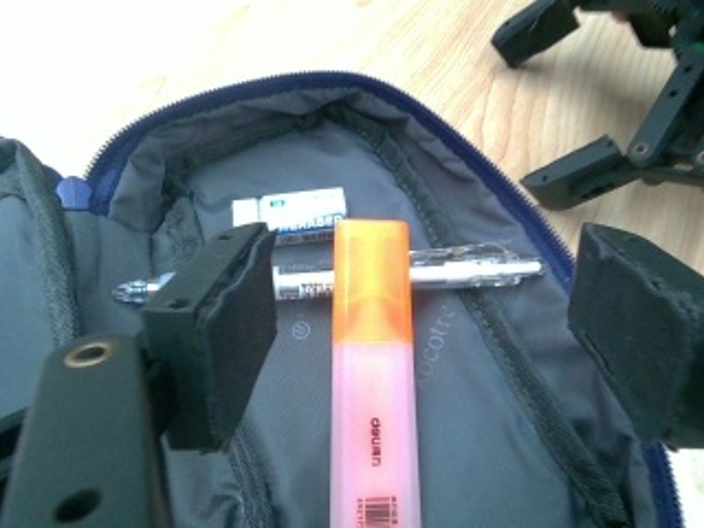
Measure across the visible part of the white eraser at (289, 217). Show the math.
Real size ≈ 4.2 cm
Opposite edges: (234, 223), (345, 212)
Size in the image = √((345 − 234)² + (223 − 212)²) = 112 px
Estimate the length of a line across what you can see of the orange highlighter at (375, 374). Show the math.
Real size ≈ 2.4 cm
Opposite edges: (333, 374), (414, 374)
Size in the image = 414 − 333 = 81 px
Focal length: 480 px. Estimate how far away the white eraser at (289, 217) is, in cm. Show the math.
Distance from the camera = focal length × real size ÷ size in the image = 480 × 4.2 ÷ 112 = 18.0 cm
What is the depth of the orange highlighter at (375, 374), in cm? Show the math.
Distance from the camera = focal length × real size ÷ size in the image = 480 × 2.4 ÷ 81 = 14.2 cm
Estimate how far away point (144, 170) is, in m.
0.18
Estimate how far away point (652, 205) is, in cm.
22.0
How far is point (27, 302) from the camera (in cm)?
13.7
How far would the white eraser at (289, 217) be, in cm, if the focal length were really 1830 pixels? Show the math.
Distance from the camera = focal length × real size ÷ size in the image = 1830 × 4.2 ÷ 112 = 68.6 cm
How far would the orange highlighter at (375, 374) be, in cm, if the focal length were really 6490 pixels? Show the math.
Distance from the camera = focal length × real size ÷ size in the image = 6490 × 2.4 ÷ 81 = 192.3 cm
